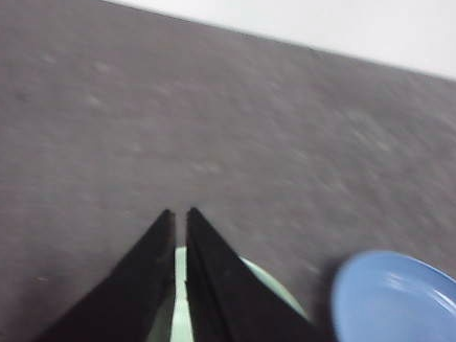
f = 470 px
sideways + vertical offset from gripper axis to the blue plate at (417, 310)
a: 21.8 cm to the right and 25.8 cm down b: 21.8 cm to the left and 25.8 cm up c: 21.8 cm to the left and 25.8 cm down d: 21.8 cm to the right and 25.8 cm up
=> a
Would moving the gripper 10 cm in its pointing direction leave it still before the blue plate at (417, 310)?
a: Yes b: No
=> a
